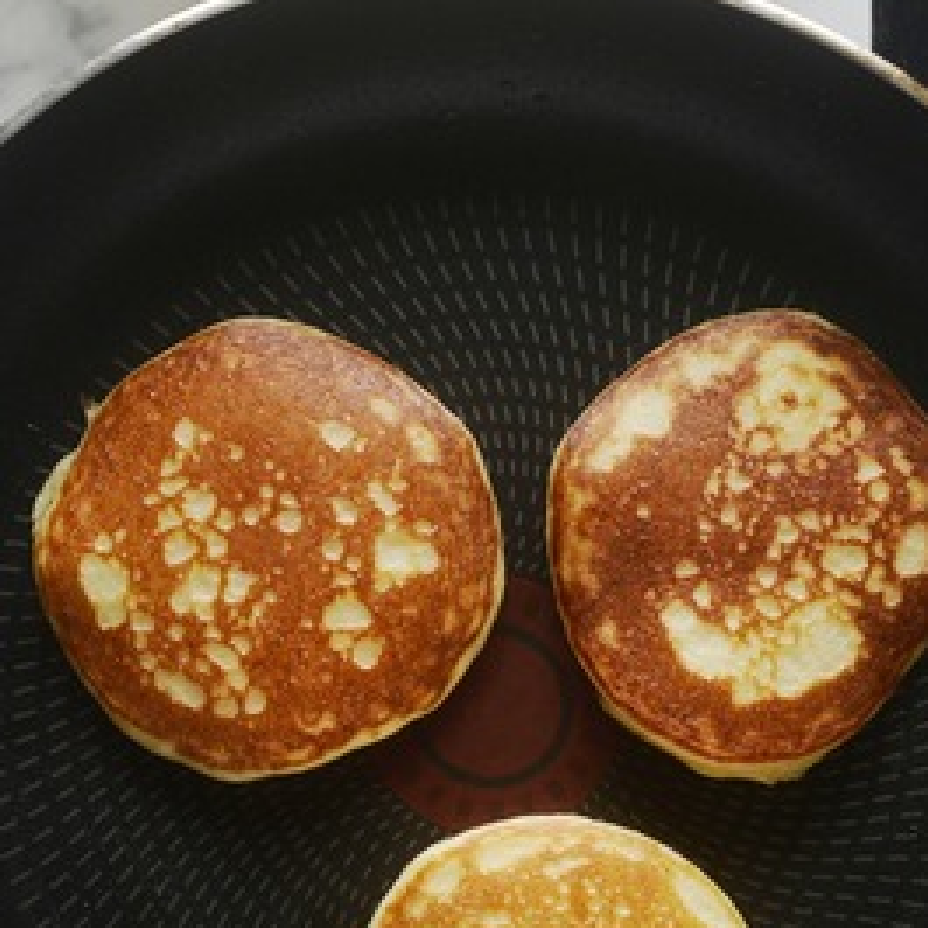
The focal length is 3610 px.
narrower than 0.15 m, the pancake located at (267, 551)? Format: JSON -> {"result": true}
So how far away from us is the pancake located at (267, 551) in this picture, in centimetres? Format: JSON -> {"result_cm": 66.1}
